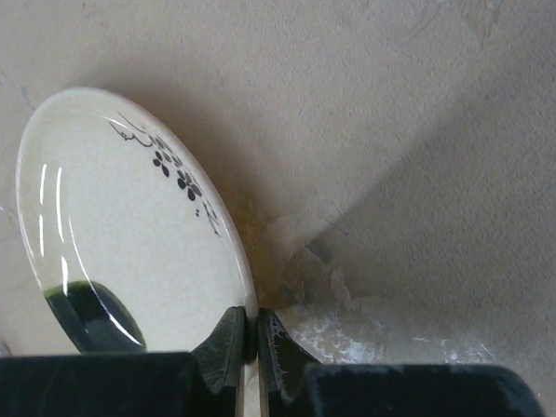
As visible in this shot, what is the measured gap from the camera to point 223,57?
0.462ft

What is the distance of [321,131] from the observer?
13.0cm

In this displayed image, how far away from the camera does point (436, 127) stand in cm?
11.4

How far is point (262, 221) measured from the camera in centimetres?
15.2

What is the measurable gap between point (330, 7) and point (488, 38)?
0.044 m

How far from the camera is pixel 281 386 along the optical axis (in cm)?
7.2

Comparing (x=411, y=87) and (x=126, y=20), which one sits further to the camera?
(x=126, y=20)

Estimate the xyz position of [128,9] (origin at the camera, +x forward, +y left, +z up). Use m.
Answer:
(0.156, 0.059, 0.078)

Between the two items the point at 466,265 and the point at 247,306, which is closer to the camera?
the point at 466,265

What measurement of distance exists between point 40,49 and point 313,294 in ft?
0.568

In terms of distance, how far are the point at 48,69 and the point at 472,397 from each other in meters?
0.219

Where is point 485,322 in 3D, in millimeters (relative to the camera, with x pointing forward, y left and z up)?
(121, -61, -34)

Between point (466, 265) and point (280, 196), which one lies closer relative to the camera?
point (466, 265)

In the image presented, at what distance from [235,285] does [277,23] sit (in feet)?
0.308

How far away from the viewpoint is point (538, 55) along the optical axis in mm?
99

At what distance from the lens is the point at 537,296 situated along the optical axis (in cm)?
11.3

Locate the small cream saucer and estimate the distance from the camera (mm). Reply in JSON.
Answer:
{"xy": [128, 234], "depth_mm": 186}

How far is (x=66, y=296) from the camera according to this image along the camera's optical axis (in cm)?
22.1
